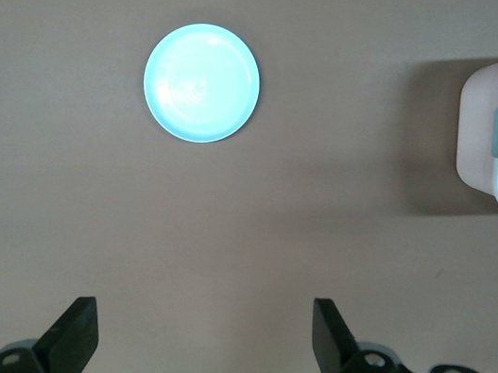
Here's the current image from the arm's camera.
Q: Looking at the picture, what's the actual width of the light blue plate at (200, 84)?
1) 18.5 cm 2) 11.9 cm
A: 1
Q: Give me the depth of the light blue plate at (200, 84).
1) 112.5 cm 2) 59.6 cm 3) 212.2 cm
A: 2
